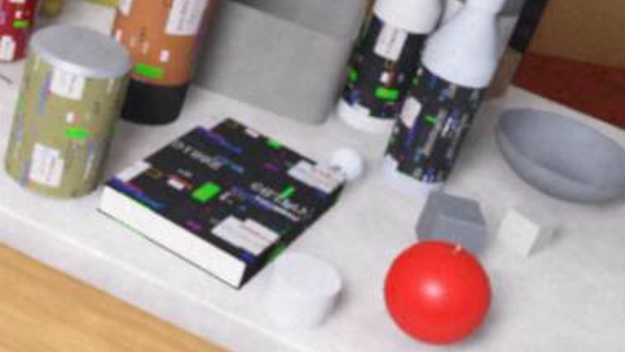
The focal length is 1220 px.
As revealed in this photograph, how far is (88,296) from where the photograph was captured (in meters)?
0.569

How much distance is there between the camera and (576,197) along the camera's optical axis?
1099 mm

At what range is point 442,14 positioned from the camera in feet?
3.679

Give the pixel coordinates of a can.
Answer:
(66, 111)

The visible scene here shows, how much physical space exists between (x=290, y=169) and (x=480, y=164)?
244mm

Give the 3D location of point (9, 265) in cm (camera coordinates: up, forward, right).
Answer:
(-4.3, 56.9, -14.4)

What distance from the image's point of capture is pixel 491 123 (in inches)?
48.67

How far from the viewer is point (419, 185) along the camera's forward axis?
1047 mm

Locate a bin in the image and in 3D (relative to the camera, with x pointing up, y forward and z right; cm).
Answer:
(275, 47), at (11.4, 107.3, -3.3)

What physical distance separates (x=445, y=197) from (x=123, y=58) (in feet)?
0.945

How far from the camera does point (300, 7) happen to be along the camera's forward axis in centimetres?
119.4

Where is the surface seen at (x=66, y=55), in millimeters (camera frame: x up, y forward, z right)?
(83, 828, -169)

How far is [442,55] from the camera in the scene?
0.996 metres

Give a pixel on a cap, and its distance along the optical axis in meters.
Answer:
(300, 291), 0.818 meters

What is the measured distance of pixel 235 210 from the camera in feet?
2.933
